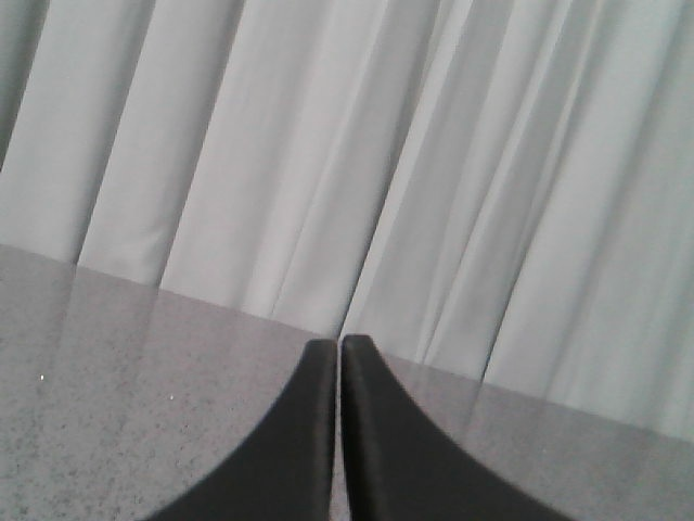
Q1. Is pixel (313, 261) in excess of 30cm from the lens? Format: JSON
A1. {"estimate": true}

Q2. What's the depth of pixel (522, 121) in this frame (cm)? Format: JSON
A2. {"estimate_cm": 75.9}

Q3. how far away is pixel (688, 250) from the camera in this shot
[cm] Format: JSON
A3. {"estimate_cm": 80.2}

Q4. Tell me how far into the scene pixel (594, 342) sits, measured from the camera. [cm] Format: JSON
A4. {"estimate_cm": 82.8}

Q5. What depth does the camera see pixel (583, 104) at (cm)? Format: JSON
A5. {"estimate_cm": 75.4}

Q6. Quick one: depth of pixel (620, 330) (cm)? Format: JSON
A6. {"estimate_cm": 82.7}

